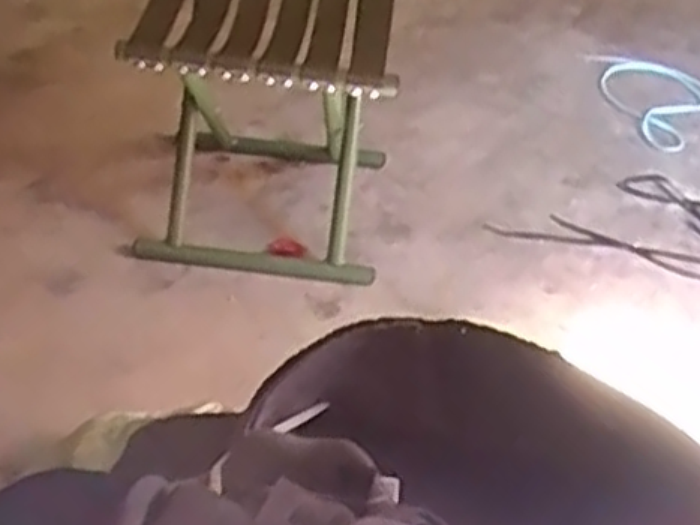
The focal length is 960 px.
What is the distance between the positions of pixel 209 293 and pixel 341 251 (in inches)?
7.21

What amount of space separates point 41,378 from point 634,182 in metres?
0.91

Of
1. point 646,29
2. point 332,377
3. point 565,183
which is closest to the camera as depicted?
point 332,377

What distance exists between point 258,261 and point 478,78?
0.64 metres

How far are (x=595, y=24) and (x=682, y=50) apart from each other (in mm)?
175

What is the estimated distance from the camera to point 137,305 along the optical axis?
4.031 feet

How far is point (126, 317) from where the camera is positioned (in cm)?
122.7

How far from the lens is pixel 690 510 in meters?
0.46

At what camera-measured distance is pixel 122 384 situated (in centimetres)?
118.2

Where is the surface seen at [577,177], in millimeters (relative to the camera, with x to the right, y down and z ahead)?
(350, -130, 1491)

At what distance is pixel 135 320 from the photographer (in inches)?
48.28

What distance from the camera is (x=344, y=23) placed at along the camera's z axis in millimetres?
1211

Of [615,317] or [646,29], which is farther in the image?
[646,29]

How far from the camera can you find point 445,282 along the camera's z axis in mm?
1312

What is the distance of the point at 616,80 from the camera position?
172.8 centimetres

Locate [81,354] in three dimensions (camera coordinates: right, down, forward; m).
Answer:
(-0.338, 0.116, 1.206)

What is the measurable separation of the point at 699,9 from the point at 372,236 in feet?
3.35

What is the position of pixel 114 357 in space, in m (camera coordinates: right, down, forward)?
(-0.296, 0.120, 1.207)

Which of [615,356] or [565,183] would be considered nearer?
[615,356]

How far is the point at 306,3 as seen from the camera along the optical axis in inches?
48.42

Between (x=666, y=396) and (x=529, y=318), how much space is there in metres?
0.19

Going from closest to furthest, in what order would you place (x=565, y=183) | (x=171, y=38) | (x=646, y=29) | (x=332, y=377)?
(x=332, y=377), (x=171, y=38), (x=565, y=183), (x=646, y=29)

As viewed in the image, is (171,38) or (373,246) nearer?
(171,38)
